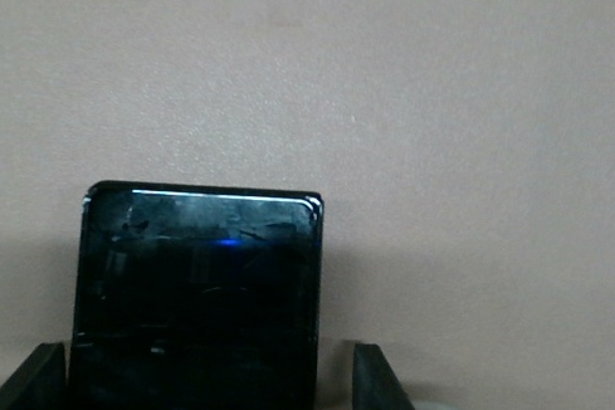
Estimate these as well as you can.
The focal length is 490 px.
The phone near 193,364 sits 13.2 centimetres from the camera.
